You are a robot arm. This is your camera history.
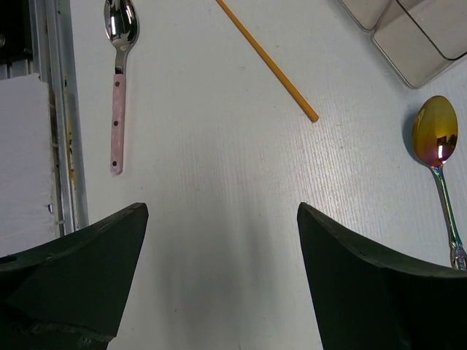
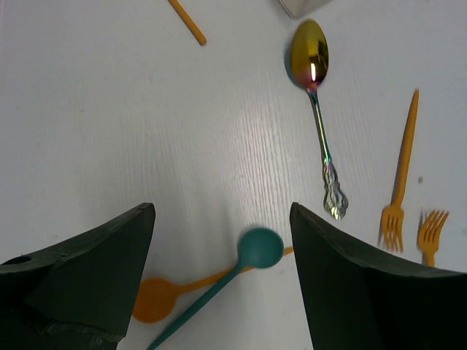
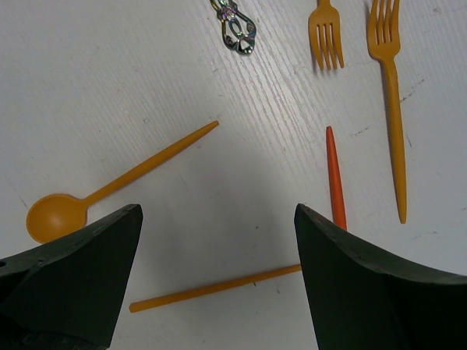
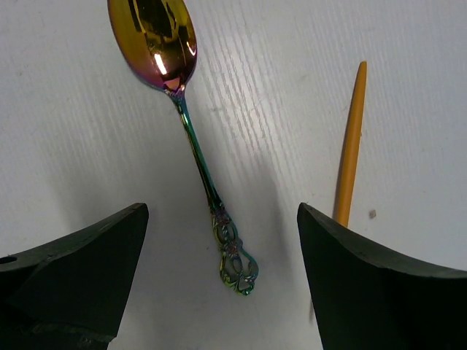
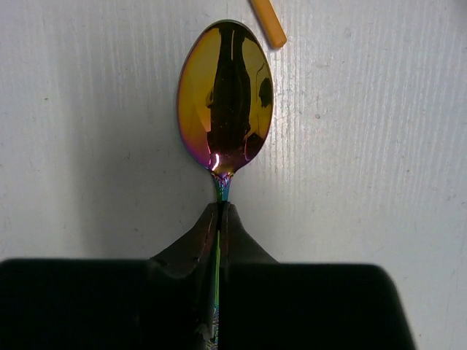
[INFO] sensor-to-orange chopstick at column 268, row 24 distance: 12.8 cm
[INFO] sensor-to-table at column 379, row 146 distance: 14.6 cm
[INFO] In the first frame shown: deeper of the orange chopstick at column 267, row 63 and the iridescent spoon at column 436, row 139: The orange chopstick
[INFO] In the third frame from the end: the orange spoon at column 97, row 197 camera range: 25.2 cm
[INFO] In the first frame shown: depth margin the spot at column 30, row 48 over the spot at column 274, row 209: 5.4 cm
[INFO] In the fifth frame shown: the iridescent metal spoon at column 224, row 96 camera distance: 12.1 cm
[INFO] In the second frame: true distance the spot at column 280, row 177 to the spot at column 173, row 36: 19.0 cm
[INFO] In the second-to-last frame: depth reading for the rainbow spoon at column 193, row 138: 17.6 cm
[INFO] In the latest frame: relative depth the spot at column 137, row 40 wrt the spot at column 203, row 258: 4.9 cm
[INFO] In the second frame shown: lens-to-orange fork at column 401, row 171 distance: 30.5 cm
